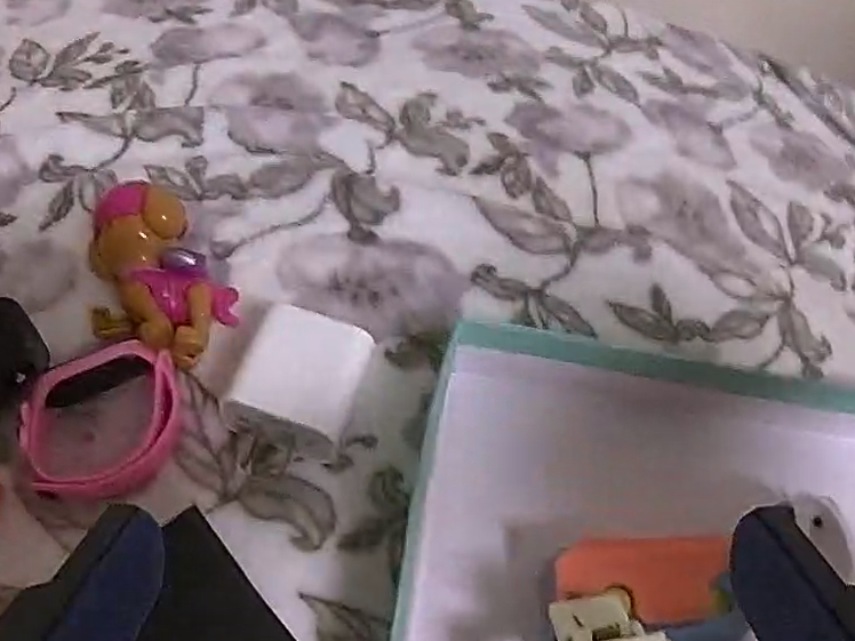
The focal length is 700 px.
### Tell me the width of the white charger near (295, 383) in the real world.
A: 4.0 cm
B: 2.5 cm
A

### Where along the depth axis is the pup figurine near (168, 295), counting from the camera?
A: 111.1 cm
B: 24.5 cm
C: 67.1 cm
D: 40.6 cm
B

